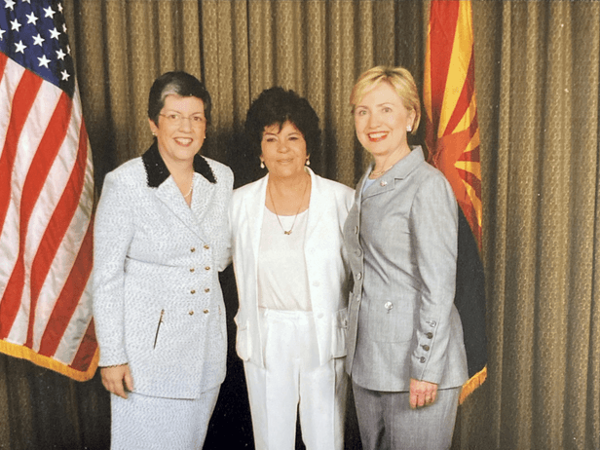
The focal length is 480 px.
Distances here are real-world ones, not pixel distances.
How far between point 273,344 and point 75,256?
79 centimetres

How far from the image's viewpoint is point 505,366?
6.80 feet

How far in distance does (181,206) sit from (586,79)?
169 cm

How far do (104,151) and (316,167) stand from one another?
857 millimetres

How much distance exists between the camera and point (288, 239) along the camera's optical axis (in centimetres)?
164

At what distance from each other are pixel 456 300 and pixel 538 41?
120 cm

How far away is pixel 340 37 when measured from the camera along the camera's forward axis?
195cm

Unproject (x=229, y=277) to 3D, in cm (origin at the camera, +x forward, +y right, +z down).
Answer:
(199, -29, 22)

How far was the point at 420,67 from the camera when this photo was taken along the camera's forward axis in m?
1.95

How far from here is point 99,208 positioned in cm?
151

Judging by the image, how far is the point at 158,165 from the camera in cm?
157

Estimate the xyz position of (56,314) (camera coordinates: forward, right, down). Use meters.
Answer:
(1.75, -0.88, 0.32)

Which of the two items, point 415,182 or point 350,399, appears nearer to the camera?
point 415,182

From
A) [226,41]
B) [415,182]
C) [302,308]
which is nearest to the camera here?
[415,182]

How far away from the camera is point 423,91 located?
73.9 inches

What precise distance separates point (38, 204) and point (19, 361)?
74 cm

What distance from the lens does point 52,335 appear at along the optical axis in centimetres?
175

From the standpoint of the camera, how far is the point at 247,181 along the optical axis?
197 cm

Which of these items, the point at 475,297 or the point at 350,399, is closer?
the point at 475,297

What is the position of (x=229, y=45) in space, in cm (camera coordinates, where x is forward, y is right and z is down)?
(192, -28, -72)

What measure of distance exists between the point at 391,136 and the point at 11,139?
4.25ft

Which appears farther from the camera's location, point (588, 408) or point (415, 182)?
point (588, 408)

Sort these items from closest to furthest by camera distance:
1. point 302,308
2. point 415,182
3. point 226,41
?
point 415,182 → point 302,308 → point 226,41
